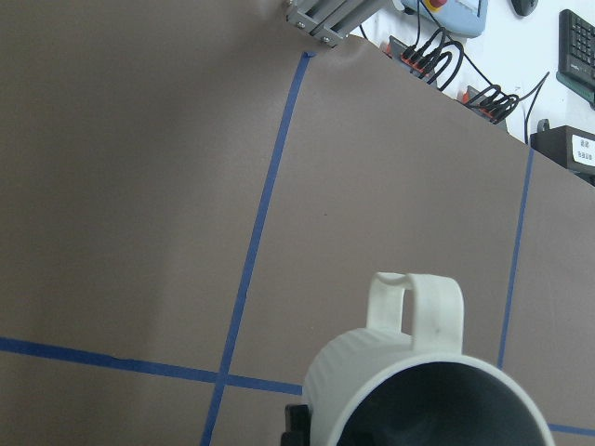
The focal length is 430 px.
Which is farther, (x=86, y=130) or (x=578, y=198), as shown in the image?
(x=578, y=198)

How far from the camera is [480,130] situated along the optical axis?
1.983 ft

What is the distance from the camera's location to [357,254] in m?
0.491

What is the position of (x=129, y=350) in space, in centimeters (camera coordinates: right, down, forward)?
(-14.4, 10.7, 37.1)

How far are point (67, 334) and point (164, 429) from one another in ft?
0.388

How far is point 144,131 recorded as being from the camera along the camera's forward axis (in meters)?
0.388

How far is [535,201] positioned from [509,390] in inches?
22.01

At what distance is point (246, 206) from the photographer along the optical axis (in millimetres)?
431

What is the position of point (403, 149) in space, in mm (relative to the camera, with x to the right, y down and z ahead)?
(130, -95, 534)

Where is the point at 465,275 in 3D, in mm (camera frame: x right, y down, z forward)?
(222, 66, 573)

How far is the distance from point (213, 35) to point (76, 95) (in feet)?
0.467

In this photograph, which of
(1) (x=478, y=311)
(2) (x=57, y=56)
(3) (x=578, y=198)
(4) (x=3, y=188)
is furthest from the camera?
(3) (x=578, y=198)

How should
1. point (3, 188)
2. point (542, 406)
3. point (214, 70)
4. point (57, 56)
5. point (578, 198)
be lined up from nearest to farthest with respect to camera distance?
point (3, 188), point (57, 56), point (214, 70), point (542, 406), point (578, 198)

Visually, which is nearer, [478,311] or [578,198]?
[478,311]

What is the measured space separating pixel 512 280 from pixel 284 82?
42.7cm

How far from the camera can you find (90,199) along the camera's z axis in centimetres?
36.4

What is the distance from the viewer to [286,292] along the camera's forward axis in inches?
17.55

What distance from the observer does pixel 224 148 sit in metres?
0.423

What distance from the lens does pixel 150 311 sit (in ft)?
1.249

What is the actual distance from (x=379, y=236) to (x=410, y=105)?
174 mm

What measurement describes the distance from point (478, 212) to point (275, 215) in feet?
1.008

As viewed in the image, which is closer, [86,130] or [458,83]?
[86,130]

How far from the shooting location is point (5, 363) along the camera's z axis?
0.328 meters
